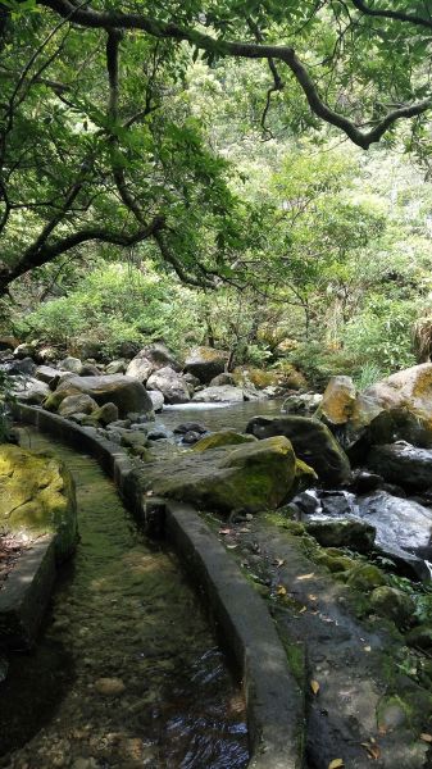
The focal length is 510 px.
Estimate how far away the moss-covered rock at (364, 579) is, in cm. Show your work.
Edge pixels: (347, 577), (385, 577)
Actual size ≈ 26.1 cm
Size in the image = 385 - 347 = 38 px
Distance = focal length × actual size / size in the image = 510 × 26.1 / 38 = 350.3 cm
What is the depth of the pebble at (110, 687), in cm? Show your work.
Edge pixels: (95, 686), (124, 686)
Actual size ≈ 15.5 cm
Size in the image = 124 - 95 = 29 px
Distance = focal length × actual size / size in the image = 510 × 15.5 / 29 = 272.6 cm
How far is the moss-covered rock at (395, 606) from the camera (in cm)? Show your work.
Edge pixels: (370, 594), (413, 617)
Actual size ≈ 30.9 cm
Size in the image = √((413 - 370)² + (617 - 594)²) = 49 px
Distance = focal length × actual size / size in the image = 510 × 30.9 / 49 = 321.6 cm
